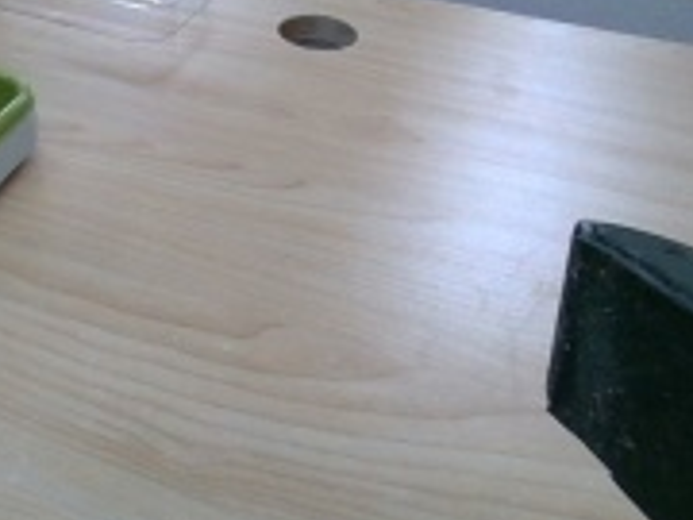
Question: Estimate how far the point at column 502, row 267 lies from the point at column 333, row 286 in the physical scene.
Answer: Measured point to point, the point at column 333, row 286 and the point at column 502, row 267 are 8 cm apart.

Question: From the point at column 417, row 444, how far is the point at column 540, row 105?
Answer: Between the point at column 417, row 444 and the point at column 540, row 105, the distance is 26 cm.

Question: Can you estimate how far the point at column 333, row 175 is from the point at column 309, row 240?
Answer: The estimated distance from the point at column 333, row 175 to the point at column 309, row 240 is 5 cm.

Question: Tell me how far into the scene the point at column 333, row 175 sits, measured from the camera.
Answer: The point at column 333, row 175 appears at a camera distance of 41 cm.

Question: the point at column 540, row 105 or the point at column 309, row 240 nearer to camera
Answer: Looking at the point at column 540, row 105 and the point at column 309, row 240, the camera sits closer to the point at column 309, row 240.

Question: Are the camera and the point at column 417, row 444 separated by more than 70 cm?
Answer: No.

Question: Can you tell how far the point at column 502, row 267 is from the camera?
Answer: Measured from the camera, the point at column 502, row 267 is 37 cm away.

